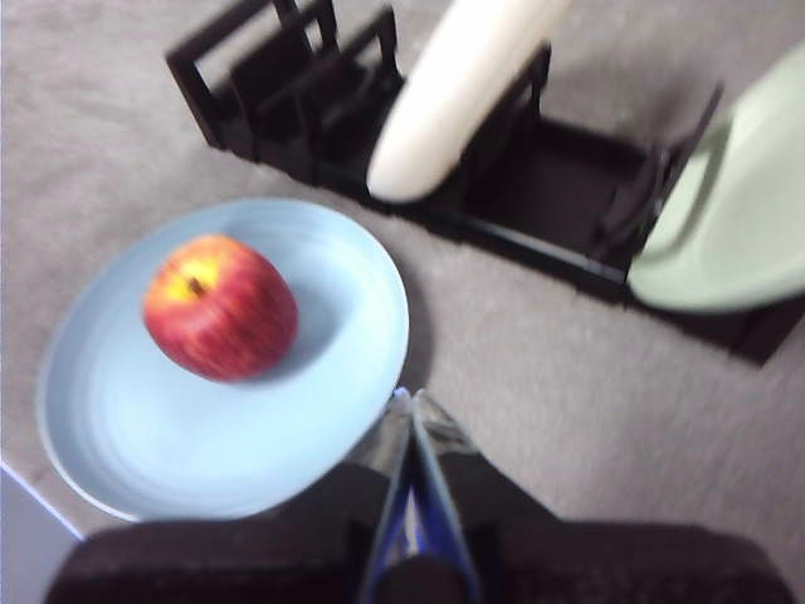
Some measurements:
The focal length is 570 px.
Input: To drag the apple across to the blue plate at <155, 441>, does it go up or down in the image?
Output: Down.
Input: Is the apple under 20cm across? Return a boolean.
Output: True
